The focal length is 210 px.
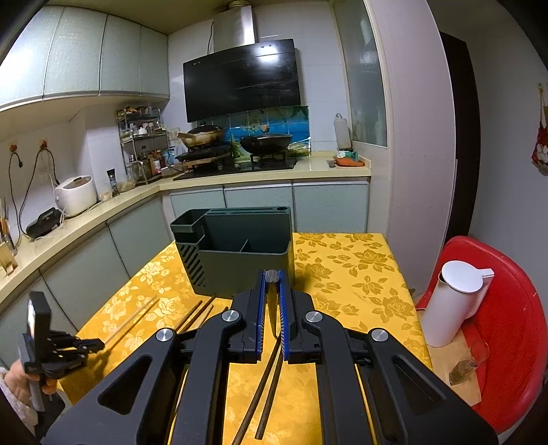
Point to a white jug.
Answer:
(455, 301)

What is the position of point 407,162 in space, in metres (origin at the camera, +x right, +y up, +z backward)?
(0.484, 0.225, -0.620)

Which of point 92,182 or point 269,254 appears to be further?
point 92,182

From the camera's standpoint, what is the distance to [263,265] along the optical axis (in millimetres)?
332

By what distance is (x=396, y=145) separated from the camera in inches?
23.87

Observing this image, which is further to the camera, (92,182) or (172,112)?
(172,112)

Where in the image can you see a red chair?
[506,328]

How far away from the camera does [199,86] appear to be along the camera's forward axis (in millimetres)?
1222

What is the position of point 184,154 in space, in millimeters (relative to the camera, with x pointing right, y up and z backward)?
(-543, 435, -1184)

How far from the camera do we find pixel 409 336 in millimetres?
245

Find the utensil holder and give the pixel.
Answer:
(236, 249)

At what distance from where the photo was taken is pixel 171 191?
1139mm

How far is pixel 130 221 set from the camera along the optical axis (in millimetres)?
916

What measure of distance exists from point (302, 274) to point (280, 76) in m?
1.287

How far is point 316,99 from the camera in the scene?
127.6 centimetres

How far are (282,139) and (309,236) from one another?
29.31 inches

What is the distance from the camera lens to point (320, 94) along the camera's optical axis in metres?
1.256

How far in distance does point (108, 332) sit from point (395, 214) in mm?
941

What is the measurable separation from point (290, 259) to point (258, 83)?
130.4cm

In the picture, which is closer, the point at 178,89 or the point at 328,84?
the point at 328,84
